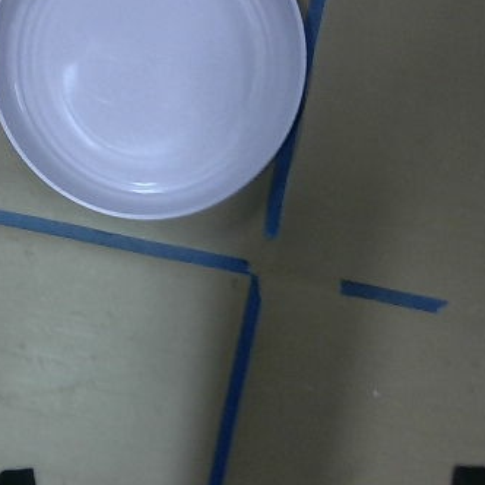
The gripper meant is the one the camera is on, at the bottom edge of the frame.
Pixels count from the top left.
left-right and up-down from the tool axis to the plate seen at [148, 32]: Left by 43 millimeters / up by 157 millimeters.
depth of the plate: 441 millimeters.
